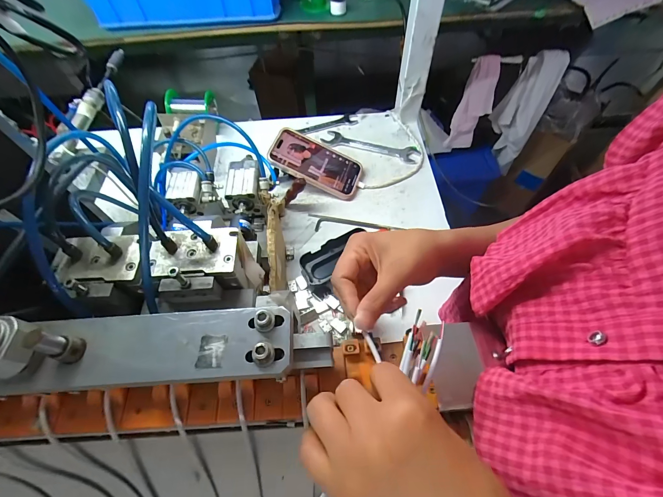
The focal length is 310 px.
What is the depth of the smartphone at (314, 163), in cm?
51.3
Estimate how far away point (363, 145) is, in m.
0.569
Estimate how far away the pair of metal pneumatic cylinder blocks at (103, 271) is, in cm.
26.0
